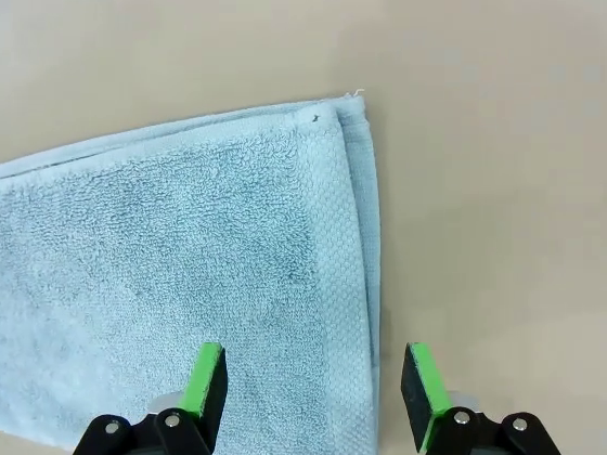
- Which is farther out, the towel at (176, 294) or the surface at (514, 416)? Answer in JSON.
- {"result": "towel at (176, 294)"}
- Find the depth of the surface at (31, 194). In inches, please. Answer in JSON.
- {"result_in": 6.4}
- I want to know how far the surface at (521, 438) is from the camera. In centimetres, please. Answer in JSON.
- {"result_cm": 7.6}
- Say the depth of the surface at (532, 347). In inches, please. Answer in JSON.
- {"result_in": 5.9}
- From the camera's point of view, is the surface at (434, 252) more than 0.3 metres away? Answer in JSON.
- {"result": false}
